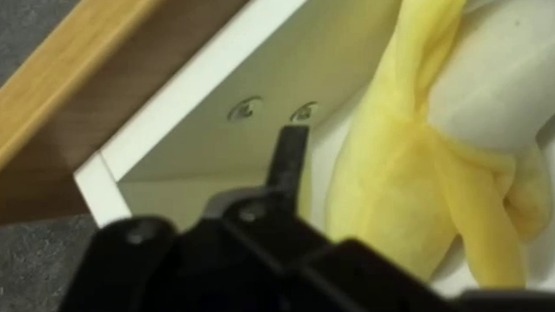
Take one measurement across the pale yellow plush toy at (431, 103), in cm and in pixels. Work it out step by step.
Real span ≈ 6.0 cm
Edge pixels: (370, 79), (538, 145)
Span in the image = √((538 − 370)² + (145 − 79)²) = 180 px
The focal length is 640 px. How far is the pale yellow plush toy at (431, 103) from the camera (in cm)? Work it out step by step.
Distance = focal length × real span / span in the image = 640 × 6.0 / 180 = 21.3 cm
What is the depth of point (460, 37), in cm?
20.0
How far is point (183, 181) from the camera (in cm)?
22.4
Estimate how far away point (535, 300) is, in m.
0.095
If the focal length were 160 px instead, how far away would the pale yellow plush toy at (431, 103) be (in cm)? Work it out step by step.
Distance = focal length × real span / span in the image = 160 × 6.0 / 180 = 5.3 cm
